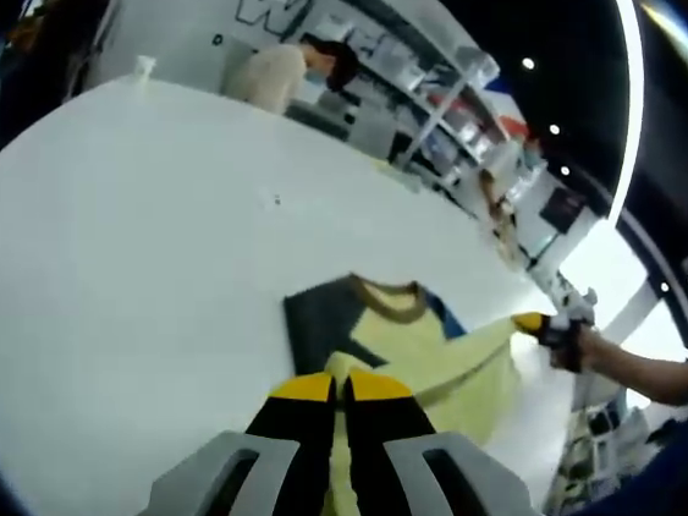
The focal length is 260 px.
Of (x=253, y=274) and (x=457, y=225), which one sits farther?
(x=457, y=225)

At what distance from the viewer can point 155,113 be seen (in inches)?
14.52

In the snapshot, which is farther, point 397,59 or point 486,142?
point 486,142

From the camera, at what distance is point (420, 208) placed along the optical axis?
870mm

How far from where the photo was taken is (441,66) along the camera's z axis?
6.835 feet

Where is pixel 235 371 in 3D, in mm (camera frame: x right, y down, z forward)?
(-80, 83, 166)

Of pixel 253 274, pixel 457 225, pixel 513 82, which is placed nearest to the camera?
pixel 253 274

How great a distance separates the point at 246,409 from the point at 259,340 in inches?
2.41

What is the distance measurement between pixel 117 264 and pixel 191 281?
0.236 ft

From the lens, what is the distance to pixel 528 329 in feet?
1.039

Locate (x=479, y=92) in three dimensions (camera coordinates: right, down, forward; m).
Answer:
(1.447, -1.752, 2.067)

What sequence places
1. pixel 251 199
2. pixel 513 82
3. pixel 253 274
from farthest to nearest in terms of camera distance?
pixel 513 82, pixel 251 199, pixel 253 274

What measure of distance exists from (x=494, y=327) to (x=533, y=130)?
5.030 meters

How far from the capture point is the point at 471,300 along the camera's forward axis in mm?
526

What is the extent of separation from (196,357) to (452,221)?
1090mm

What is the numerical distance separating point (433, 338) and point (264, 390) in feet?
0.775

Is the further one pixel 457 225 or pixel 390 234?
pixel 457 225

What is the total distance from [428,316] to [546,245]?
2.191 metres

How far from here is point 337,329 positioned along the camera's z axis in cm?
24.1

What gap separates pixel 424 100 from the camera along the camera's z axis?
2.150 metres

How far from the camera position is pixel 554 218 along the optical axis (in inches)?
64.36

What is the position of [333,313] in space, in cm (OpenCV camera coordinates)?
(-1.1, 5.5, 25.2)

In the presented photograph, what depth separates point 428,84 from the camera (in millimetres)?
2551
